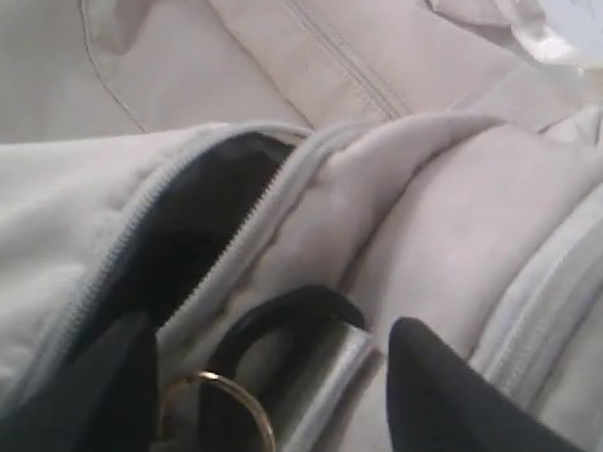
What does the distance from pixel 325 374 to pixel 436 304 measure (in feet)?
0.097

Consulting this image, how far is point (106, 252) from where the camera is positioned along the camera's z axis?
0.134m

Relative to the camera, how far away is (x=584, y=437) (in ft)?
0.445

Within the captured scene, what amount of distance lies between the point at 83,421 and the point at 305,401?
0.067m

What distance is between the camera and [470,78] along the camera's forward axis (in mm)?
288

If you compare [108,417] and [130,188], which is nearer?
[108,417]

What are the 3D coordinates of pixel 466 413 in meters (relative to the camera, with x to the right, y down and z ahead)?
(0.022, 0.025, 0.086)

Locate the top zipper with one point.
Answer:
(102,268)

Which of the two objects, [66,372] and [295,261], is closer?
[66,372]

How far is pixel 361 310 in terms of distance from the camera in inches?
5.99

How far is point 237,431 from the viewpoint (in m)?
0.140

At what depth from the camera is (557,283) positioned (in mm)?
133

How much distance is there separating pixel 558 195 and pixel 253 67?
0.192 m

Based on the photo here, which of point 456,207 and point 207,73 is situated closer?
point 456,207

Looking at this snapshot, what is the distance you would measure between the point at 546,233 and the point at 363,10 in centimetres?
19.2

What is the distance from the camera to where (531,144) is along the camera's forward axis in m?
0.158

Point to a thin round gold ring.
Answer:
[225, 436]

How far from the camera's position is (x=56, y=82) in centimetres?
27.9

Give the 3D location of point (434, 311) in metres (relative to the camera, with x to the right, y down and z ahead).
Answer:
(0.030, 0.019, 0.142)
